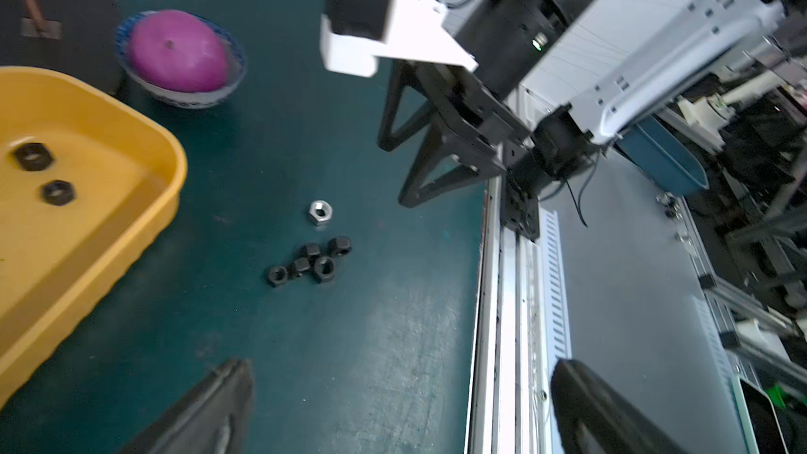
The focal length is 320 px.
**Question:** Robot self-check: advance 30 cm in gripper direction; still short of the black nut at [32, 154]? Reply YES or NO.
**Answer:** NO

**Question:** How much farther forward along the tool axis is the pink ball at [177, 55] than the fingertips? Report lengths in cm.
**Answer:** Around 25.8 cm

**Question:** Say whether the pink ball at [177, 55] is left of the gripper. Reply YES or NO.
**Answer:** YES

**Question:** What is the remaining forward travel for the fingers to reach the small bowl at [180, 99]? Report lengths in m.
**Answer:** Around 0.259 m

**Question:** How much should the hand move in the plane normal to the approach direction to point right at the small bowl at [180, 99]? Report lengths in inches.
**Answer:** 8.6 in left; 1.0 in up

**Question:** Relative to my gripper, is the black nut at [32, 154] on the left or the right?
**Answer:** Left

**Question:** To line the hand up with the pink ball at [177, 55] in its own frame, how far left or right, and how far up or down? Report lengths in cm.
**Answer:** 20.9 cm left; 6.4 cm up

